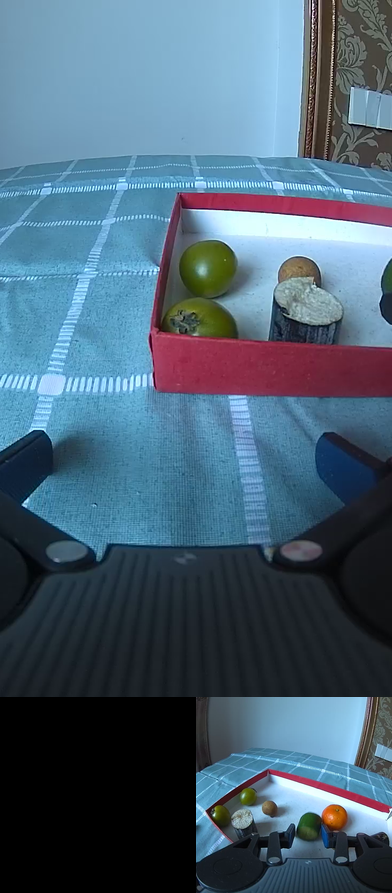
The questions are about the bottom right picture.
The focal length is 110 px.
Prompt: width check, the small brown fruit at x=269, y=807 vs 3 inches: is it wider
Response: No

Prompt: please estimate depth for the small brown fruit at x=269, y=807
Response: 6.9 inches, roughly.

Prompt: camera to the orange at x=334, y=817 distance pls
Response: It's 6.5 inches away.

